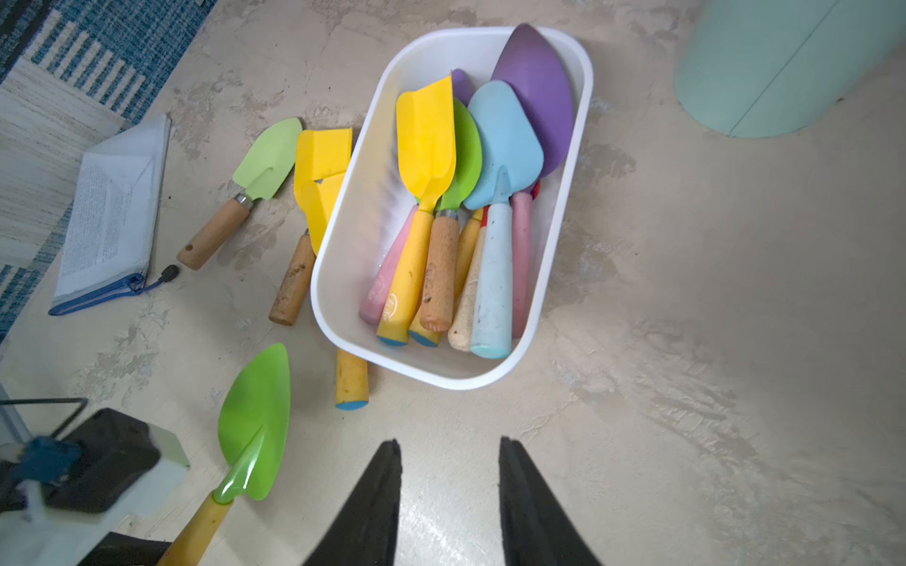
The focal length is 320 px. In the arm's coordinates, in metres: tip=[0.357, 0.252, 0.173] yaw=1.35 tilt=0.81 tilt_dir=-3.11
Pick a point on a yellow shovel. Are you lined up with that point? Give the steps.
Yellow shovel: pixel (426, 138)
Going straight down, the gripper lands at: (501, 420)
Offset right in the image ≈ -0.047 m
Offset up in the image ≈ 0.206 m
Image right, in the arm's axes = (cos(yaw), sin(yaw)) = (cos(1.35), sin(1.35)) = (0.219, 0.976)
Image up, in the arm's axes = (-sin(yaw), cos(yaw)) = (-0.976, 0.219)
Move = offset right * image right + offset up * image up = -0.047 * (0.219, 0.976) + 0.206 * (-0.976, 0.219) = (-0.211, -0.001) m
Target = tip + move = (0.357, 0.252) + (-0.211, -0.001) = (0.146, 0.251) m
Distance to move = sqrt((-0.211)^2 + (-0.001)^2) = 0.211 m
Lined up (within 0.02 m)? 0.211 >= 0.02, so no
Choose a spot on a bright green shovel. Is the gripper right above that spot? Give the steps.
Bright green shovel: pixel (253, 423)
Going straight down, the gripper lands at: (501, 420)
Offset right in the image ≈ -0.166 m
Offset up in the image ≈ -0.002 m
Image right, in the arm's axes = (cos(yaw), sin(yaw)) = (cos(1.35), sin(1.35)) = (0.219, 0.976)
Image up, in the arm's axes = (-sin(yaw), cos(yaw)) = (-0.976, 0.219)
Move = offset right * image right + offset up * image up = -0.166 * (0.219, 0.976) + (-0.002) * (-0.976, 0.219) = (-0.034, -0.162) m
Target = tip + move = (0.357, 0.252) + (-0.034, -0.162) = (0.323, 0.090) m
Distance to move = sqrt((-0.034)^2 + (-0.162)^2) = 0.166 m
Lined up (within 0.02 m)? 0.166 >= 0.02, so no
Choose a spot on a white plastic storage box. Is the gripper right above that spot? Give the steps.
White plastic storage box: pixel (375, 201)
Going straight down, the gripper lands at: (501, 420)
Offset right in the image ≈ -0.095 m
Offset up in the image ≈ 0.162 m
Image right, in the arm's axes = (cos(yaw), sin(yaw)) = (cos(1.35), sin(1.35)) = (0.219, 0.976)
Image up, in the arm's axes = (-sin(yaw), cos(yaw)) = (-0.976, 0.219)
Move = offset right * image right + offset up * image up = -0.095 * (0.219, 0.976) + 0.162 * (-0.976, 0.219) = (-0.179, -0.057) m
Target = tip + move = (0.357, 0.252) + (-0.179, -0.057) = (0.178, 0.195) m
Distance to move = sqrt((-0.179)^2 + (-0.057)^2) = 0.188 m
Lined up (within 0.02 m)? 0.188 >= 0.02, so no
